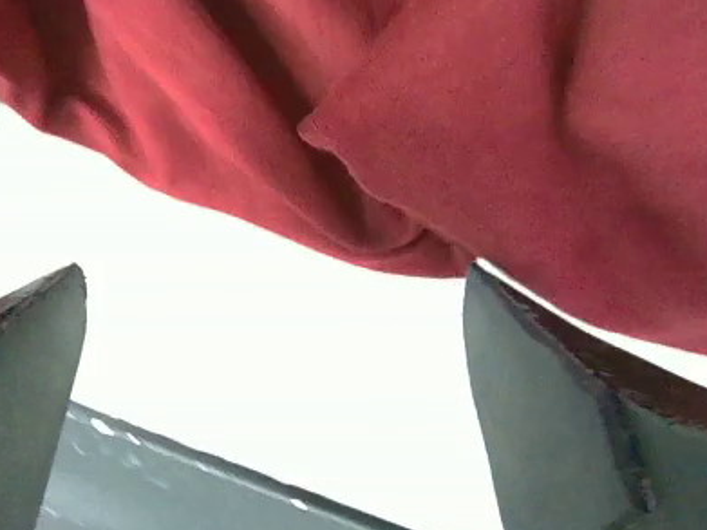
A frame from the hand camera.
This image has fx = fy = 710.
| sensor-to-cloth hem at (427, 113) distance | 0.154 m. |
| the spot at pixel (150, 94) → the cloth hem at (427, 113) length | 0.071 m. |
| the spot at pixel (150, 94) depth | 0.173 m. |
| the spot at pixel (272, 93) distance from the spot at pixel (570, 118) | 0.066 m. |
| farthest of the spot at pixel (671, 141) and the spot at pixel (375, 283) | The spot at pixel (375, 283). |
| distance camera to the spot at pixel (570, 118) | 0.147 m. |
| range the spot at pixel (619, 288) to the spot at pixel (427, 167) | 0.050 m. |
